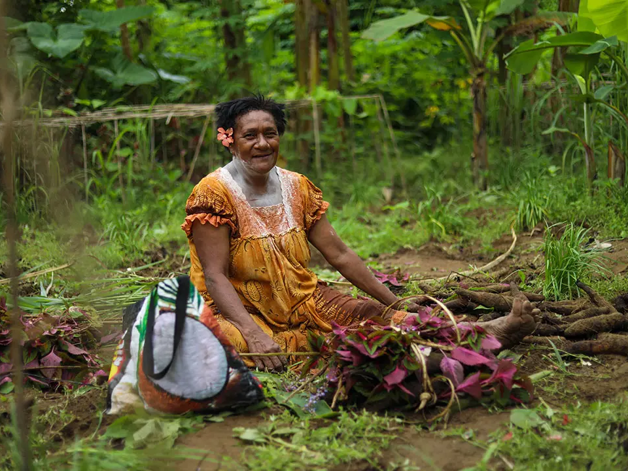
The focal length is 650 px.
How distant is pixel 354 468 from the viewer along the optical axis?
6.81ft

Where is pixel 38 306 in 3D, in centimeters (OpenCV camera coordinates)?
(-141, 36, 334)

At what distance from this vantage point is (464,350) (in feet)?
8.08

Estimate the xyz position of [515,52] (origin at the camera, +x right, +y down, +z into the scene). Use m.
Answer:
(1.53, -1.39, 4.94)

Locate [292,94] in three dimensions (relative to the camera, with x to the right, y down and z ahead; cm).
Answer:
(-24, -157, 727)

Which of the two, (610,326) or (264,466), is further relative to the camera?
(610,326)

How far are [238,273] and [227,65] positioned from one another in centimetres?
603

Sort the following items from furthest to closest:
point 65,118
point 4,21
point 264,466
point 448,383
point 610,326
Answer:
point 65,118, point 610,326, point 448,383, point 264,466, point 4,21

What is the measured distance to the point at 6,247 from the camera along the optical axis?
4923mm

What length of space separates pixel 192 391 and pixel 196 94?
6882mm

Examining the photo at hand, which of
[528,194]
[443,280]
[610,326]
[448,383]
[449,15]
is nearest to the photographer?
[448,383]

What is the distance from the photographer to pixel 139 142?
642 centimetres

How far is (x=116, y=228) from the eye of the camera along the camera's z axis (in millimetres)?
5229

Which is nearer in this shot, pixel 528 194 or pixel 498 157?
pixel 528 194

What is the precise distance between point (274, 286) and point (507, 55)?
296cm

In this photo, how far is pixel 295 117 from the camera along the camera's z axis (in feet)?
26.1

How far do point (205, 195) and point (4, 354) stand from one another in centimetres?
113

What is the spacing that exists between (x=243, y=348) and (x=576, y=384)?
1416 mm

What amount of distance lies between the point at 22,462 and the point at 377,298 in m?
1.91

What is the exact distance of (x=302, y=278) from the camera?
10.9 feet

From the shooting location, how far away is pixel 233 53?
8.31m

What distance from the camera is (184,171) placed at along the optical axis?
24.8ft

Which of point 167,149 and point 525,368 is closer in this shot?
point 525,368
